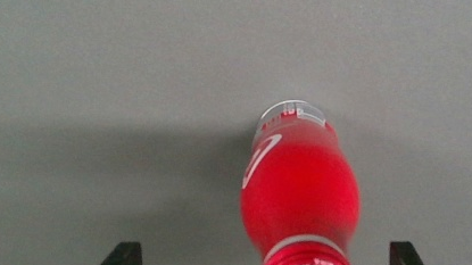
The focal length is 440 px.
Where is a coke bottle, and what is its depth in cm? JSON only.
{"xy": [299, 197], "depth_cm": 15.6}
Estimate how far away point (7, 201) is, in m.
0.286
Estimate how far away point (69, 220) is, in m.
0.290
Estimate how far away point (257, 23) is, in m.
0.275
